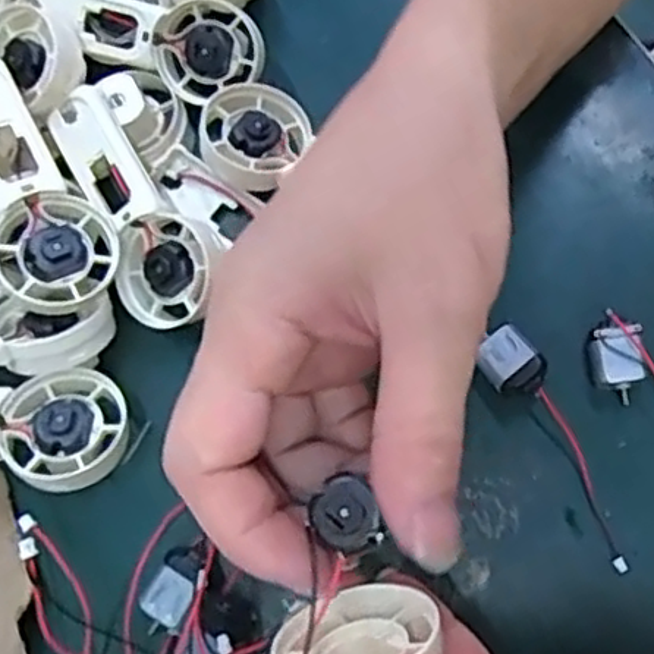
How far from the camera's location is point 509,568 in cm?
30.7

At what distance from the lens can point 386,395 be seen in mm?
211

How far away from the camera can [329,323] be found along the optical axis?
213 millimetres

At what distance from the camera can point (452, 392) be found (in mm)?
209

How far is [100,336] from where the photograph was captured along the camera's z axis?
0.318 meters

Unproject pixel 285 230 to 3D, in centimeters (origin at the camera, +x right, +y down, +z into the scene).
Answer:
(-0.9, -2.4, 21.5)

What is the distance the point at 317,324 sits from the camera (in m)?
0.212

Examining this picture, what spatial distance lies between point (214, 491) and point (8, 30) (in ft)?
0.712

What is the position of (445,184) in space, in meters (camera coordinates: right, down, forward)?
(0.030, -0.036, 0.216)

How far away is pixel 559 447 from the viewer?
31.2 cm

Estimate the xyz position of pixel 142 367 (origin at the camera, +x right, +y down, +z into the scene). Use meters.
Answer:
(-0.065, 0.013, 0.335)

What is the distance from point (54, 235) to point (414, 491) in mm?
169

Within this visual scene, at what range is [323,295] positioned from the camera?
20.9 cm

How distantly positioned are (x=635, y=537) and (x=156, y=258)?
0.193m

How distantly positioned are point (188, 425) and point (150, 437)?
127 mm

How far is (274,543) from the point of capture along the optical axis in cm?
21.3
